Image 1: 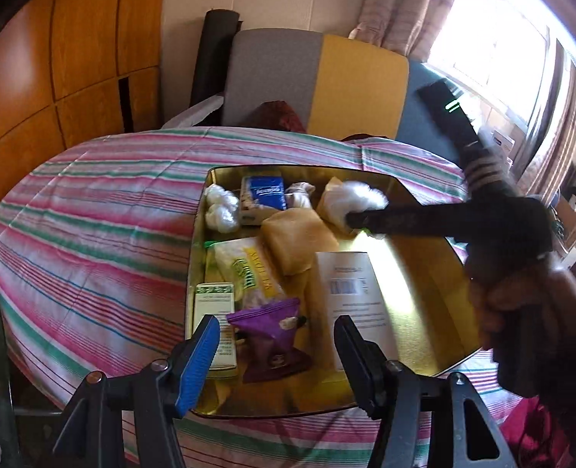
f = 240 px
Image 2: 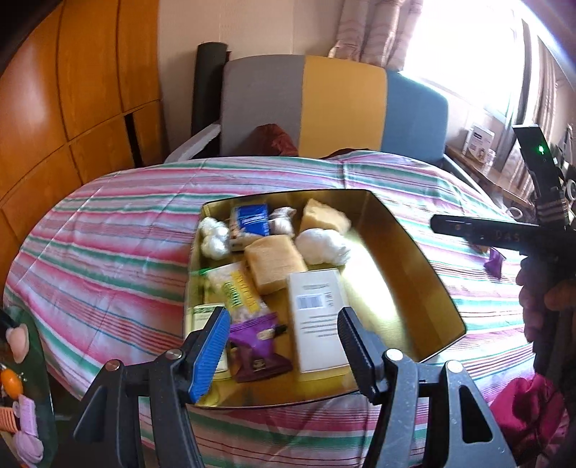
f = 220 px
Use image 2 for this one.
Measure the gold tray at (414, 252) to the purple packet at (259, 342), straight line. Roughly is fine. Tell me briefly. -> My estimate is 222 millimeters.
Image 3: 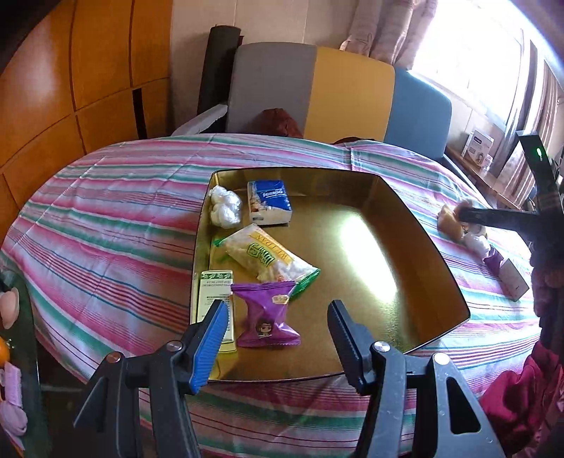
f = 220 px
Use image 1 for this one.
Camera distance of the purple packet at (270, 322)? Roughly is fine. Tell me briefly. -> It's 156 millimeters away.
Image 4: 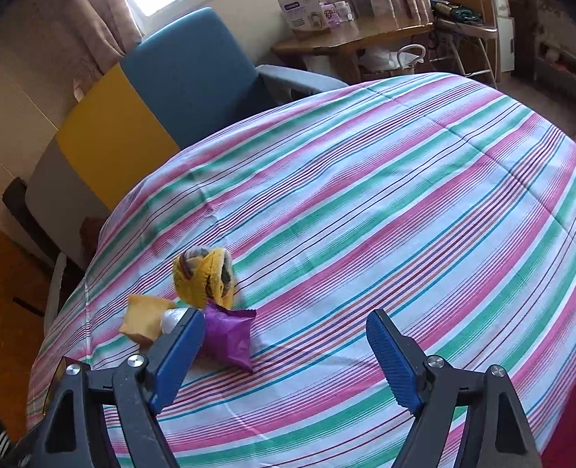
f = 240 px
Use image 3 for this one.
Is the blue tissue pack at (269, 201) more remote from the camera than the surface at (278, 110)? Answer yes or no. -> No
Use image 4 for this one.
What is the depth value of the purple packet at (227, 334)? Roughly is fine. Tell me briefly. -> About 181 millimeters.
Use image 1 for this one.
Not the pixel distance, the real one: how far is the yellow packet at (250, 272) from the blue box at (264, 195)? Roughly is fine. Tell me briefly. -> Roughly 109 millimeters in a straight line.
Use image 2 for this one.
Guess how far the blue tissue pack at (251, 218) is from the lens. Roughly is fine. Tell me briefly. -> The blue tissue pack at (251, 218) sits about 308 millimeters away.
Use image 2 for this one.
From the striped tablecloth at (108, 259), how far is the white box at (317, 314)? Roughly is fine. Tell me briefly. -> They're about 346 millimeters apart.
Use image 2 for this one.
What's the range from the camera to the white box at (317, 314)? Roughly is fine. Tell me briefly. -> 186 millimeters, roughly.
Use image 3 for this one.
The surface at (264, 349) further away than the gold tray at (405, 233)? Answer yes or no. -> No
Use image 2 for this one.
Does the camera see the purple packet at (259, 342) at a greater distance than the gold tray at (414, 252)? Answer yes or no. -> No
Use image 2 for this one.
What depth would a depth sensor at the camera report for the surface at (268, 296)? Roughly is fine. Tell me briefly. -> Looks like 255 millimeters.
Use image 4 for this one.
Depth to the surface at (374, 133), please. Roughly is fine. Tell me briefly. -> It's 290 millimeters away.
